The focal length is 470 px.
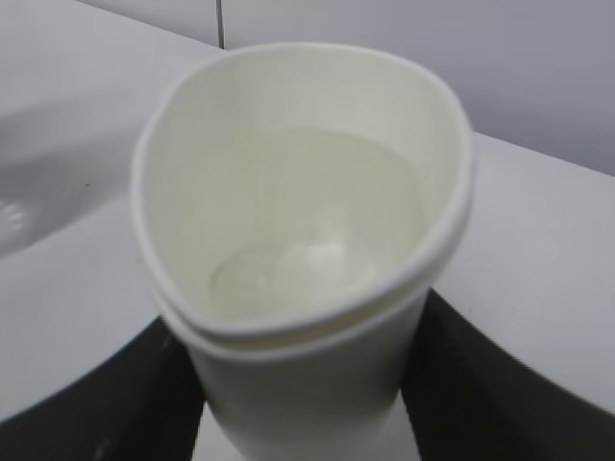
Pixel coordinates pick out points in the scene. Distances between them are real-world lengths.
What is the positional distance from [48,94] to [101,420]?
1.133 ft

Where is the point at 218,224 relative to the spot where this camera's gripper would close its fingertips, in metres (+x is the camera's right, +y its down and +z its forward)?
(-0.023, -0.023, 0.002)

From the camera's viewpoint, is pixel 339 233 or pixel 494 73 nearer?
pixel 339 233

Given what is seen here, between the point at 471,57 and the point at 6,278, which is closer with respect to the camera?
the point at 6,278

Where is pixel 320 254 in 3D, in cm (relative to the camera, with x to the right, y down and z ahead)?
(0.3, 1.2, 14.3)

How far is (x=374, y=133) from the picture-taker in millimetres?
112

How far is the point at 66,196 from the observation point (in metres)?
0.249

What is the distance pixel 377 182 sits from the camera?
12.0cm

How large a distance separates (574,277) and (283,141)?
0.156 metres

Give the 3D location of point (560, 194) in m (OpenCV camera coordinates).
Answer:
(0.136, -0.010, 0.257)

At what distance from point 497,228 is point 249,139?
0.161m

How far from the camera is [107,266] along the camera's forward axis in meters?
0.207

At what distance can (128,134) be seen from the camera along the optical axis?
0.302m

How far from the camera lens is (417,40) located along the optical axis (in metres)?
0.341

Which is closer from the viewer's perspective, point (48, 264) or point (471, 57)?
point (48, 264)

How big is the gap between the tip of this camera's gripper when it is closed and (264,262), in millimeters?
26

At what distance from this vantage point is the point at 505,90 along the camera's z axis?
32.3cm

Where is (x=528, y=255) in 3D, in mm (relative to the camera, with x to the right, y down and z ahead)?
(100, 20, 217)

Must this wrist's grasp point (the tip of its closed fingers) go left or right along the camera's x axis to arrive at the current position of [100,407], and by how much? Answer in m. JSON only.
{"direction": "left", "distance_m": 0.029}

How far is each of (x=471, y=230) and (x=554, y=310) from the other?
0.180 feet

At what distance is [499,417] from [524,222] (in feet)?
0.628

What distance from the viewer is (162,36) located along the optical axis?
454 millimetres

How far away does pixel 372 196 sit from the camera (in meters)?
0.123

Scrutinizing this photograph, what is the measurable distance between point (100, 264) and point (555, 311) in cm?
19.2

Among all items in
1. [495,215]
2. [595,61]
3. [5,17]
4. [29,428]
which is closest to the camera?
[29,428]

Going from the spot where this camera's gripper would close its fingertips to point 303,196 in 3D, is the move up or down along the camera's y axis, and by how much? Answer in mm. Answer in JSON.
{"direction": "up", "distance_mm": 30}

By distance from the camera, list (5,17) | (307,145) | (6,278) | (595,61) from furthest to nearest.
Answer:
(5,17)
(595,61)
(6,278)
(307,145)
